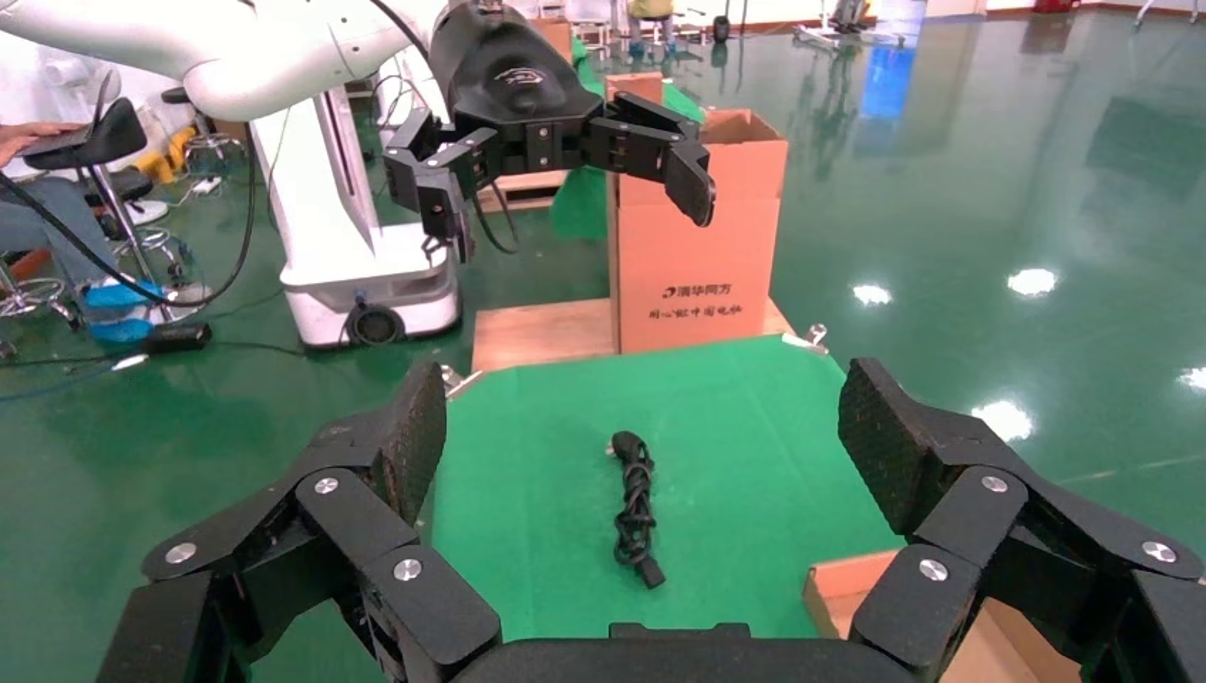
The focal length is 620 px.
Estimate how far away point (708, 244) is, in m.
1.52
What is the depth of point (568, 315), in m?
2.29
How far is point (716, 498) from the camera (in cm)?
72.5
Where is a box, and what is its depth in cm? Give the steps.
Pixel: (689, 269)
Edge pixels: (608, 233), (775, 228)
Size in pixels = √((775 − 608)² + (233 − 228)²) = 167 px
Real size ≈ 40.4 cm
Distance from the camera = focal length × real size / size in pixels = 620 × 40.4 / 167 = 150.0 cm
